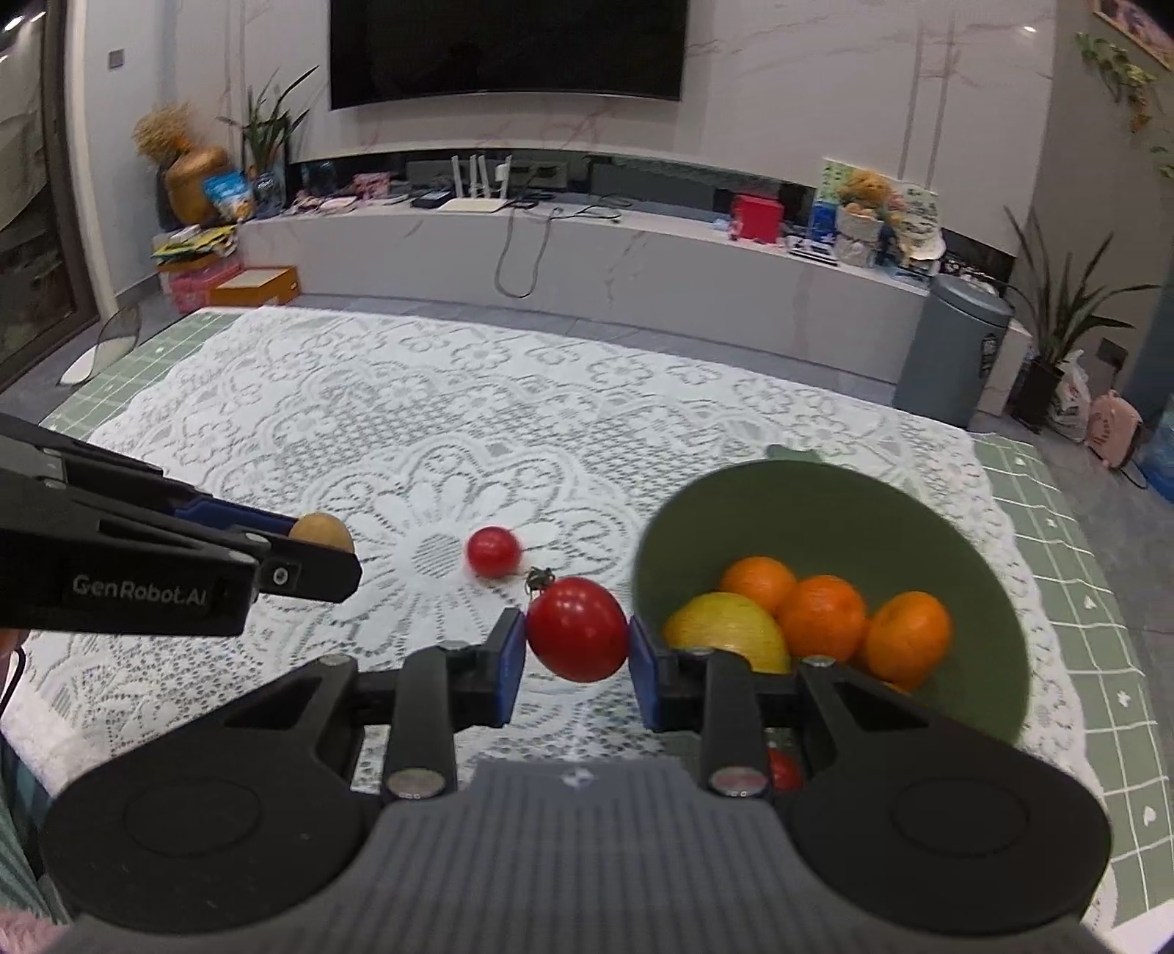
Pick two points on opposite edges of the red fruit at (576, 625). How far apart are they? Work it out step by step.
True span ≈ 2.8 cm
Endpoints: (576, 577), (576, 681)
Apparent span = 681 - 577 = 104 px
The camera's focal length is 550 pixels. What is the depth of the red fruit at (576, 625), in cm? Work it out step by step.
Distance = focal length * true span / apparent span = 550 * 2.8 / 104 = 14.8 cm
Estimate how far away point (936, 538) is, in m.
0.252
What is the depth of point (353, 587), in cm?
17.9
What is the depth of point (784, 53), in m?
1.138
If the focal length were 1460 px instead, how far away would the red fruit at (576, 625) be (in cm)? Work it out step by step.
Distance = focal length * true span / apparent span = 1460 * 2.8 / 104 = 39.3 cm
